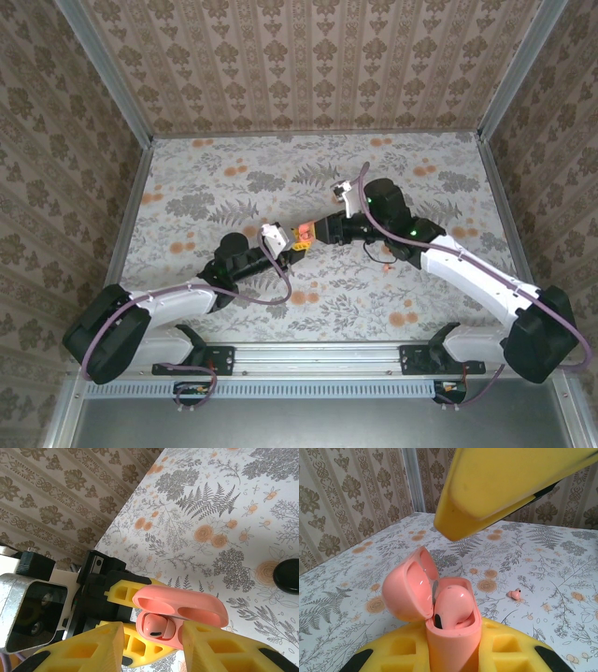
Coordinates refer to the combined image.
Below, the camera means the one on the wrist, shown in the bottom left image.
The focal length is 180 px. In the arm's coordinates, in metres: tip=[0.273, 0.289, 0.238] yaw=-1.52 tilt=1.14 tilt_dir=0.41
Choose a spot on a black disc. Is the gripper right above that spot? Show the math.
Black disc: at (287, 576)
Where the gripper would land: (253, 657)
Error right in the image ≈ 0.074 m
Error up in the image ≈ 0.088 m
Image right, in the arm's axes = (cos(yaw), sin(yaw)) = (cos(-1.52), sin(-1.52)) = (0.051, -0.999)
Image up, in the arm's axes = (-sin(yaw), cos(yaw)) = (0.999, 0.051)
Move = error right × image right + error up × image up = 0.074 × (0.051, -0.999) + 0.088 × (0.999, 0.051) = (0.092, -0.069) m
New position = tip + move = (0.273, 0.289) + (0.092, -0.069) = (0.365, 0.220) m
Length of the move = √(0.092² + (-0.069)²) = 0.115 m
Lined up (within 0.02 m)? 0.115 ≥ 0.02, so no
